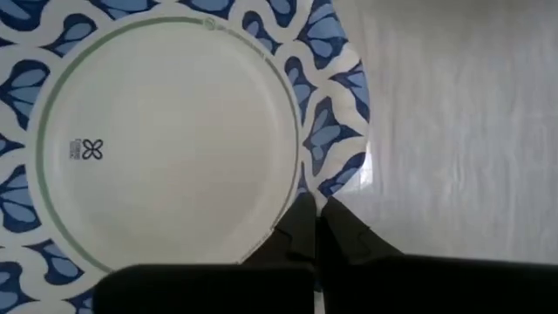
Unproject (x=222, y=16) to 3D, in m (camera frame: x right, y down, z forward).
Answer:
(-0.028, -0.068, 0.133)

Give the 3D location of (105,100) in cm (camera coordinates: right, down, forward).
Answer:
(-7.9, -2.6, 12.6)

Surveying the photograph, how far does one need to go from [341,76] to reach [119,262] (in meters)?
0.135

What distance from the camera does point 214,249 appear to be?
12.9 cm

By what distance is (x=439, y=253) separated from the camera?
13.8 centimetres

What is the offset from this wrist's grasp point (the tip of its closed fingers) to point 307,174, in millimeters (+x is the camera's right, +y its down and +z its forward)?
(2, -11, 26)

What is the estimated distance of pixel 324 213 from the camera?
8.4 cm

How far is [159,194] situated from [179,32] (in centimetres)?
7.6

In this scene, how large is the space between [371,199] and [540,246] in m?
0.087

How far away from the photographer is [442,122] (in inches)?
5.63

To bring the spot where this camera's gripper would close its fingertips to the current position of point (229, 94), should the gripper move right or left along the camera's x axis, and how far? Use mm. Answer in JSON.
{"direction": "left", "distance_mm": 35}

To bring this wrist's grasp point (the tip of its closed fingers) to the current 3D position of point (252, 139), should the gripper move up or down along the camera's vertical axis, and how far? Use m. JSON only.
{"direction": "up", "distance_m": 0.028}

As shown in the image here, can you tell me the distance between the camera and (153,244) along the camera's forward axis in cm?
12.6

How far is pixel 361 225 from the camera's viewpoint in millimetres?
76

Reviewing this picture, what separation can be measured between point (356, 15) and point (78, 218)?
167 mm

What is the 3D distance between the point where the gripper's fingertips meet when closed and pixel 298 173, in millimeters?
29

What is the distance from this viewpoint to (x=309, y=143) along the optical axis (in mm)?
137

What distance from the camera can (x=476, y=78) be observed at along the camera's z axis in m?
0.145

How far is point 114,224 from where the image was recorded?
0.410 ft

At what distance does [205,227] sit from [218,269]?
10.0 cm

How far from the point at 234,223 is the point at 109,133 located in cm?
7.0

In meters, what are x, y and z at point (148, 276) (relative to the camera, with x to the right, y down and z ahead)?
(-0.016, 0.014, 0.034)
